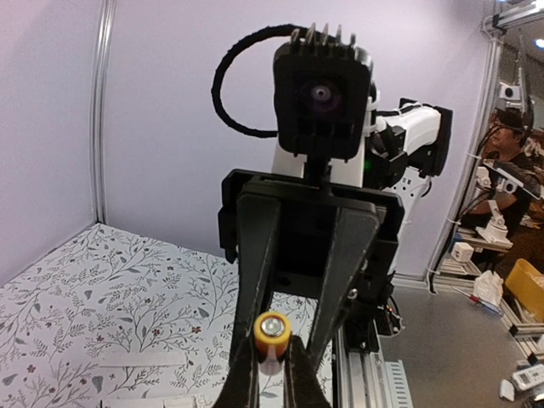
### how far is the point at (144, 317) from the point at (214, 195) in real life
36.8 centimetres

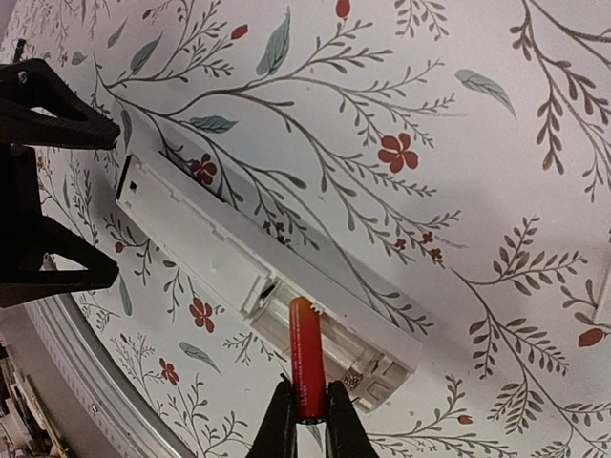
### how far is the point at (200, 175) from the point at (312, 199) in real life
5.9 centimetres

